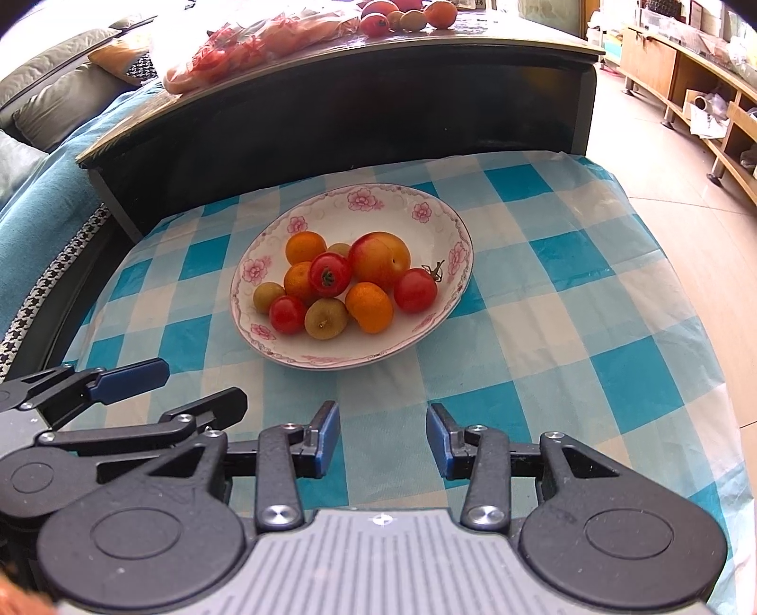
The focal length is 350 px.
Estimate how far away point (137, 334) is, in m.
0.289
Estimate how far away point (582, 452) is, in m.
0.076
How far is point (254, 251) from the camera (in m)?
0.279
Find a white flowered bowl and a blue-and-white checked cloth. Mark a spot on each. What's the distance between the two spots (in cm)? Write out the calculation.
White flowered bowl: pixel (435, 233), depth ≈ 26.8 cm
Blue-and-white checked cloth: pixel (576, 331), depth ≈ 21.4 cm
Offset in the image plane ≈ 11.9 cm
Depth offset = 26.8 - 21.4 = 5.4 cm
Distance = √(offset in the image plane² + depth offset²) = √(11.9² + 5.4²) = 13.1 cm
